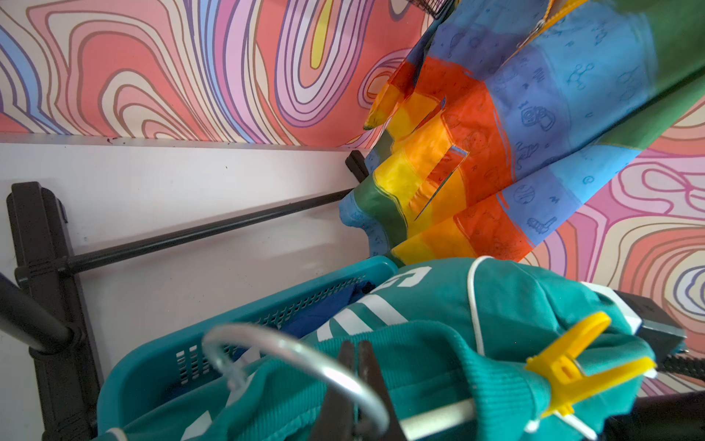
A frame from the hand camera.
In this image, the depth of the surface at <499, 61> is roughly 321 mm.
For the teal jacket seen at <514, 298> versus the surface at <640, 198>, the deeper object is the surface at <640, 198>.
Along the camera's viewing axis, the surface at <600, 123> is 218 mm out.
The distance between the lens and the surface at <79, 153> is 378 mm.
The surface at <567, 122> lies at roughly 239 mm from the camera.
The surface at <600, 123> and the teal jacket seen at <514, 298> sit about 180 mm from each other.
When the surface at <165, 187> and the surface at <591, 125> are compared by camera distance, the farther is the surface at <165, 187>.
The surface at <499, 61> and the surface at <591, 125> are 151 mm apart.
